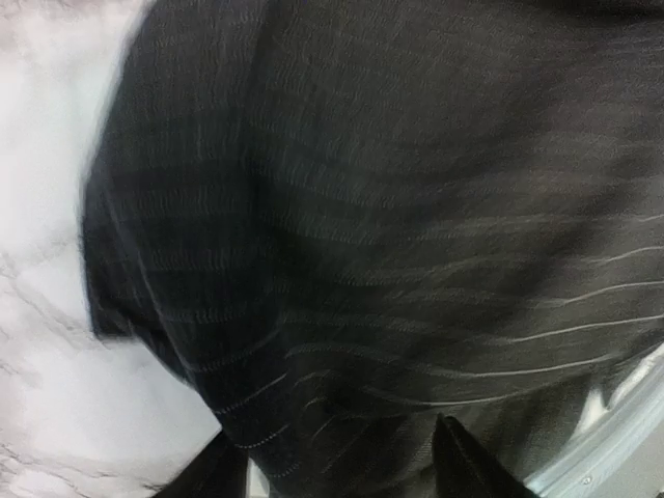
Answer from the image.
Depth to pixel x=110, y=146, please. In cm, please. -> 9.6 centimeters
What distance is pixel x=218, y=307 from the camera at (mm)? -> 109 millimeters
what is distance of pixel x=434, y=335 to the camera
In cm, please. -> 14.1 centimeters
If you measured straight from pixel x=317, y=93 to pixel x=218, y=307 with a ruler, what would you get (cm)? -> 8.2 centimeters
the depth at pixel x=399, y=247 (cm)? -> 13.1 centimeters
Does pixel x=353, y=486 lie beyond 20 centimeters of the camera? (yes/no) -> no
